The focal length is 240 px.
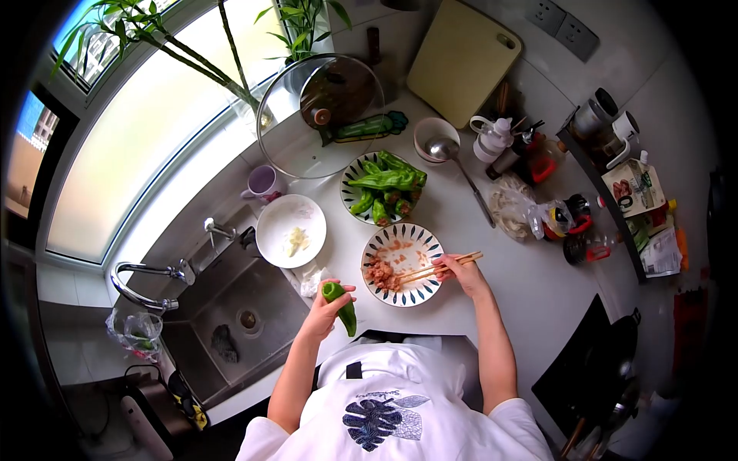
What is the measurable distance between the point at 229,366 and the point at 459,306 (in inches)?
35.76

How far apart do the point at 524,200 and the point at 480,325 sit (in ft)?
1.155

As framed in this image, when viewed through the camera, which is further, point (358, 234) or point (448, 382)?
point (358, 234)

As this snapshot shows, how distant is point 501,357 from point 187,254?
0.912 m

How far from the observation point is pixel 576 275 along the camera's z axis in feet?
1.768

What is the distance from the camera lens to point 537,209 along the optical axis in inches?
18.24

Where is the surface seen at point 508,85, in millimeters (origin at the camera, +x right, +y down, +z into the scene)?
(410, -402, 486)

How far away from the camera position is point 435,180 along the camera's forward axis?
670 mm

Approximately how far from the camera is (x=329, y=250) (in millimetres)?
636

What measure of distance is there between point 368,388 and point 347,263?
36.6 cm

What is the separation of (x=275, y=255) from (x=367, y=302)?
27.7 cm

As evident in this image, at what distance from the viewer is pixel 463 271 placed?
46.5 cm

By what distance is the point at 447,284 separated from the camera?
580mm

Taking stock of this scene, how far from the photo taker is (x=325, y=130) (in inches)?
24.89

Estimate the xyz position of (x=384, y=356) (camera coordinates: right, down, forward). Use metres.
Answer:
(0.040, 0.252, 0.412)

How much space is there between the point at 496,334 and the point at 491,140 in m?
0.440

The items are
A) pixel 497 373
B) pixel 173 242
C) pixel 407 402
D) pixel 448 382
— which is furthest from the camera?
pixel 173 242

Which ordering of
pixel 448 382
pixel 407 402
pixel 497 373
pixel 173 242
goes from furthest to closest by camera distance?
pixel 173 242
pixel 448 382
pixel 497 373
pixel 407 402

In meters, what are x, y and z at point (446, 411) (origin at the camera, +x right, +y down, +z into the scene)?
(0.100, 0.226, 0.210)

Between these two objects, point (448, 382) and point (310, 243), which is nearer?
point (448, 382)

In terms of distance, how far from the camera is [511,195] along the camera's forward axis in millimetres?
548

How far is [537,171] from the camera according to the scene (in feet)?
1.743

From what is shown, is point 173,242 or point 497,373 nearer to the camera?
point 497,373
